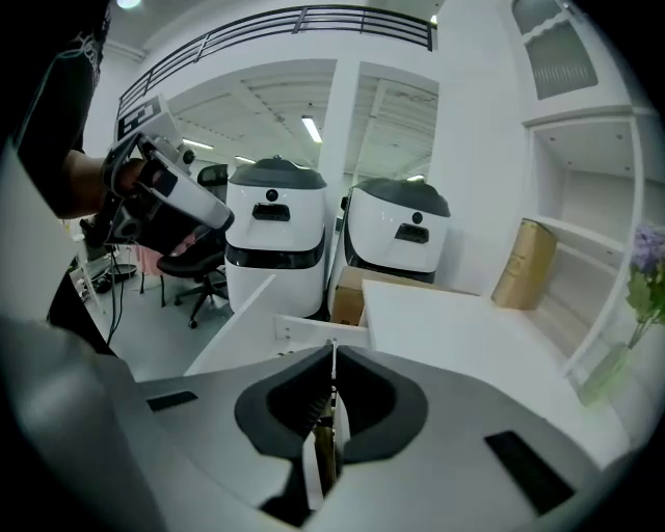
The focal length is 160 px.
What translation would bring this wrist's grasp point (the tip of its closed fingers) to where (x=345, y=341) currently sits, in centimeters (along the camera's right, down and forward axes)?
(3.9, 13.7, 28.6)

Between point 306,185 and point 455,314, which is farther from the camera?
point 306,185

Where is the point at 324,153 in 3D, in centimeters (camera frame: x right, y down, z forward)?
(-7.6, -102.5, 119.1)

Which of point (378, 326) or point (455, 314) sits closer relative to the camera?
point (378, 326)

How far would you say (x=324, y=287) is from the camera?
1.048 m

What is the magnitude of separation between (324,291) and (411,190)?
79.1cm

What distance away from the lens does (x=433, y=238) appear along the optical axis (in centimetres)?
67.5

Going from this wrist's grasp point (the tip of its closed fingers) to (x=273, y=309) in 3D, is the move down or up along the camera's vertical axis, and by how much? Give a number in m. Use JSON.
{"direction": "down", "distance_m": 0.042}

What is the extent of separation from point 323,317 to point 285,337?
0.710 m

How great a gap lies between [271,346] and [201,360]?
239 millimetres

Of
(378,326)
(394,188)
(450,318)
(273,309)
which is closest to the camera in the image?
(378,326)

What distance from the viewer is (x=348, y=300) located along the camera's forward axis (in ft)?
1.661

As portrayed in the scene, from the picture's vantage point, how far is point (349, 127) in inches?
43.52

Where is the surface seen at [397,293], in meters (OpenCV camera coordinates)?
(0.137, 0.051, 0.319)

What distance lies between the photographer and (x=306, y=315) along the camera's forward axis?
97.2 centimetres

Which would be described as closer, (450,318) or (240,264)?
(450,318)

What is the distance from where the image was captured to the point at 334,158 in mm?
1210

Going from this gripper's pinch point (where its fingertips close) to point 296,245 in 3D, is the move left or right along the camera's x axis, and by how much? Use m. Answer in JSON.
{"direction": "left", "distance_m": 0.172}

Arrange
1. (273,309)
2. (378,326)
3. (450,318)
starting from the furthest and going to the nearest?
1. (273,309)
2. (450,318)
3. (378,326)

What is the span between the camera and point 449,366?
15.8 cm

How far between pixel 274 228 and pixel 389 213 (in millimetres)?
521

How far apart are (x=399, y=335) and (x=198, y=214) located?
0.275 metres

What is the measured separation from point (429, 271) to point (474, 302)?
457 millimetres

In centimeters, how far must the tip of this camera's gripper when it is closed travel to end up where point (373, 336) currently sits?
12.2

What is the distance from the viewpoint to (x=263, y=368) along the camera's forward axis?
2.82 inches

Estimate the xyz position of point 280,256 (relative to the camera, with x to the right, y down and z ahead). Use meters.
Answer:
(-0.266, -0.068, 0.756)

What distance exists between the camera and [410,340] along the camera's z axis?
201 millimetres
